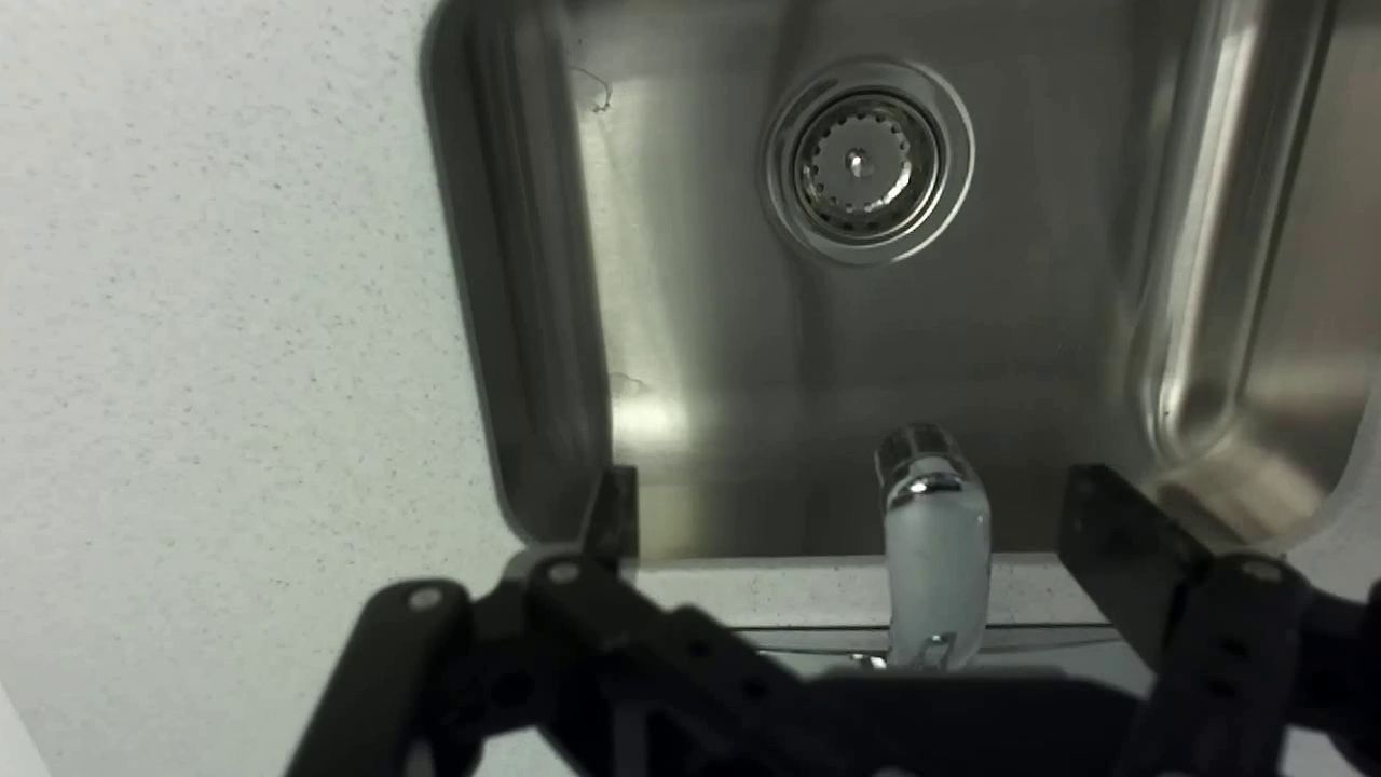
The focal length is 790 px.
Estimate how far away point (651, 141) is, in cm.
45.1
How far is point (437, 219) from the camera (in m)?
0.317
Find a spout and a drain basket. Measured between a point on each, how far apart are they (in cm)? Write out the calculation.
Spout: at (938, 539), depth ≈ 19.0 cm
Drain basket: at (862, 163), depth ≈ 45.7 cm
Difference across the image ≈ 17.2 cm
Depth difference = 45.7 - 19.0 = 26.7 cm
Straight-line distance = √(difference across the image² + depth difference²) = √(17.2² + 26.7²) = 31.8 cm
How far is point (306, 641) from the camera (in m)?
0.417
